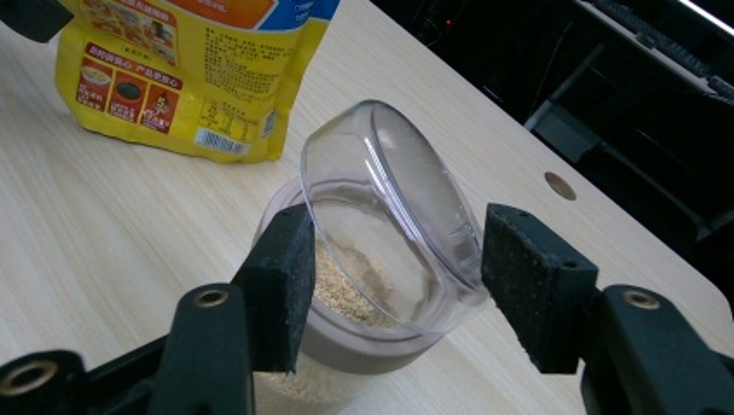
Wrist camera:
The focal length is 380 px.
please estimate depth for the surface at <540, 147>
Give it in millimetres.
542 mm

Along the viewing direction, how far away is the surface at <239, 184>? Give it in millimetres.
256 mm

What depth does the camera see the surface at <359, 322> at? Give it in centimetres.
11.2 cm

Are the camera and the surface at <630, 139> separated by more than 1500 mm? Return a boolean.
false

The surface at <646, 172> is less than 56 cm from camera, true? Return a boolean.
false

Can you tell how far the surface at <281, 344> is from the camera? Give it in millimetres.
73 mm

